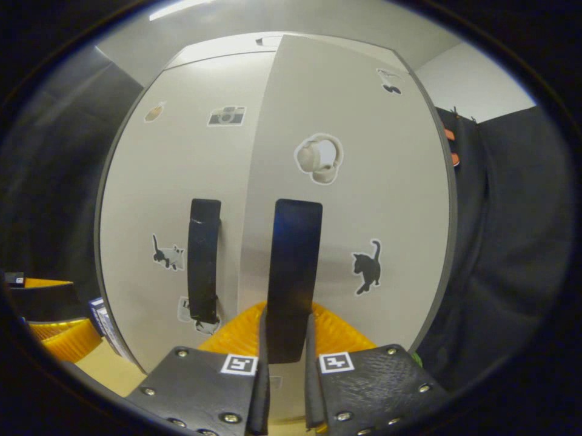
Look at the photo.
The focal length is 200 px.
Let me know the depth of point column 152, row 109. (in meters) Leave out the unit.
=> 0.207
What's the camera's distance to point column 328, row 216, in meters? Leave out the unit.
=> 0.186
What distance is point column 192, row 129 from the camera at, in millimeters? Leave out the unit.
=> 208
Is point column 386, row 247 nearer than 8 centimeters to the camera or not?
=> Nope
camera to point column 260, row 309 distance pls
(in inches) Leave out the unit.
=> 5.0
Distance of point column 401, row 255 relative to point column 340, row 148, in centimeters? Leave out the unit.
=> 15.2
